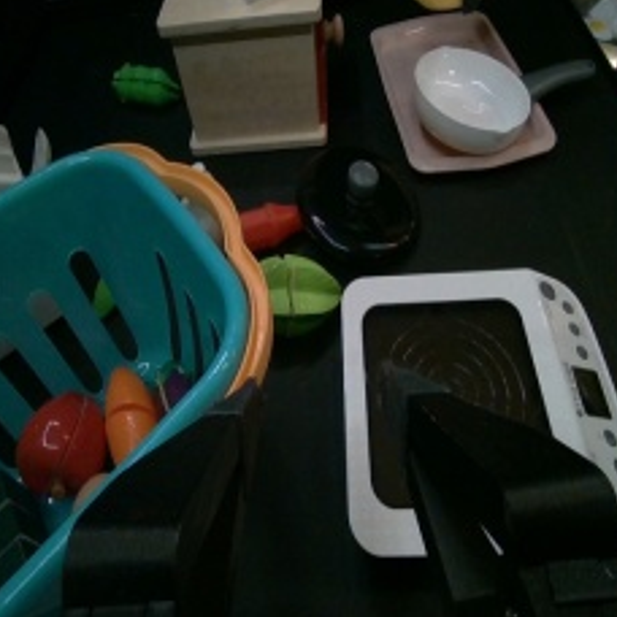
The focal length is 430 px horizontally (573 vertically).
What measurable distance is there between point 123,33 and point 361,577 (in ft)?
2.15

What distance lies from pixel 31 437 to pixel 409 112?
17.07 inches

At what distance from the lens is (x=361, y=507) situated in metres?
0.26

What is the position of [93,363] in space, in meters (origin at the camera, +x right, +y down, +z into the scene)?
(-0.172, 0.033, 0.338)

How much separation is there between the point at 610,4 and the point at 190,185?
1.983 ft

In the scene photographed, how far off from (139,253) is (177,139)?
25.2 centimetres

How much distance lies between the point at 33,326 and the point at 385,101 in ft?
1.32

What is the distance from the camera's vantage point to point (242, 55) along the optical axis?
1.401 ft

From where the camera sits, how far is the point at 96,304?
32.7 cm

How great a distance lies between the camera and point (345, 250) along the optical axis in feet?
1.25

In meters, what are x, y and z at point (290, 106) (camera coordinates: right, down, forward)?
(-0.019, -0.162, 0.458)

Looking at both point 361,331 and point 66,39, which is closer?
point 361,331

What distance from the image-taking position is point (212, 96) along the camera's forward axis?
1.496 feet

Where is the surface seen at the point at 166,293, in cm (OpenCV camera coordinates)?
(-10.0, -0.8, 30.1)

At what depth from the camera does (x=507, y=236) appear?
1.304ft

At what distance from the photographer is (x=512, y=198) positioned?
1.374 feet

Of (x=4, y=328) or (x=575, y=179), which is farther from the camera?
(x=575, y=179)

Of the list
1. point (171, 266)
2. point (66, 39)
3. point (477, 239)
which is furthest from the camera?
point (66, 39)

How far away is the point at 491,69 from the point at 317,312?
0.31m

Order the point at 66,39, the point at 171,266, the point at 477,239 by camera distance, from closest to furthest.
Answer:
the point at 171,266
the point at 477,239
the point at 66,39

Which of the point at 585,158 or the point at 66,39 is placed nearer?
the point at 585,158

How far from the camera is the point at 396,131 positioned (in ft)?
1.58

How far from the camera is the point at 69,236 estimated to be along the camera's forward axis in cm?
29.1
